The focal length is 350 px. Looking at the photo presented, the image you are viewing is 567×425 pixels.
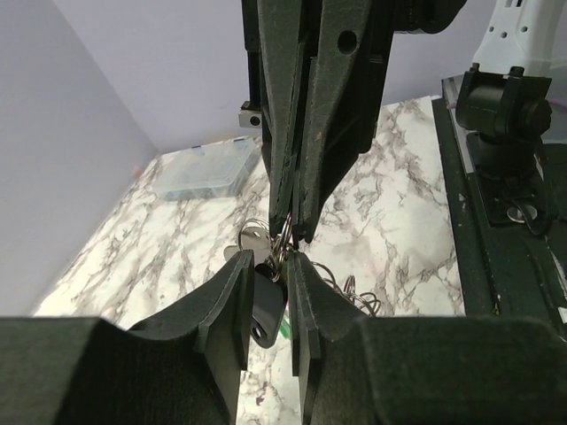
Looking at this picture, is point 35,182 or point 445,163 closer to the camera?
point 445,163

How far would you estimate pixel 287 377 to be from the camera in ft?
1.22

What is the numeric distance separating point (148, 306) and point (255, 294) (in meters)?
0.43

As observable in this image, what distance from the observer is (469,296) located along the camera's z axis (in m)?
0.37

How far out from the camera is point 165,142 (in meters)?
0.95

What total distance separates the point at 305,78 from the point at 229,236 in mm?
459

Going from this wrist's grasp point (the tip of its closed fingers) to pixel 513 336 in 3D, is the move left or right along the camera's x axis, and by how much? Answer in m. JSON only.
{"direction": "right", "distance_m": 0.029}

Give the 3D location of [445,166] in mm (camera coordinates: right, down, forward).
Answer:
(242, -77, 527)

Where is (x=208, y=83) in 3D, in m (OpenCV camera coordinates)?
(-0.180, -0.307, 0.798)

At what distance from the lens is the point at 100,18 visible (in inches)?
29.07

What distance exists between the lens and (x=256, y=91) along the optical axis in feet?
0.65

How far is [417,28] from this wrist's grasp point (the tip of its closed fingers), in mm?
205

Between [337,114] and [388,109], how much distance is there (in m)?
0.59

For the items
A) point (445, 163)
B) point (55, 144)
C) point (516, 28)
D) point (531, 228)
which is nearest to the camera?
point (516, 28)

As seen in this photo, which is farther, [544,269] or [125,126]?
[125,126]

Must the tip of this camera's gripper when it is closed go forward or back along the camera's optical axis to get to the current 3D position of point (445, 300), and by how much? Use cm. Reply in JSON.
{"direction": "forward", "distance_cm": 22.3}

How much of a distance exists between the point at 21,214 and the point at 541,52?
816mm

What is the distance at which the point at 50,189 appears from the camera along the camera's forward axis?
68.7 centimetres

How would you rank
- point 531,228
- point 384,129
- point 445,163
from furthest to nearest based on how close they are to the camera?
point 384,129
point 445,163
point 531,228

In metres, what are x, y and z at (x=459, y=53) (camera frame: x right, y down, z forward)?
(0.327, -0.308, 0.649)

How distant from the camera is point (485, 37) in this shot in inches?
14.66

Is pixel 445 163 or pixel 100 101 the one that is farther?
pixel 100 101

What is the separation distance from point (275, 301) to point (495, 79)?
371 millimetres

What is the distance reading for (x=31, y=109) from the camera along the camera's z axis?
666 mm

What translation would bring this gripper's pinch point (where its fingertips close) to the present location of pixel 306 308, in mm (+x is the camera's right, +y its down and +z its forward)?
(12, 4, -62)

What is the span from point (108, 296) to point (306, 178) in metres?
0.56

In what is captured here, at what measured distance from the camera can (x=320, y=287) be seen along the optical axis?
0.10 m
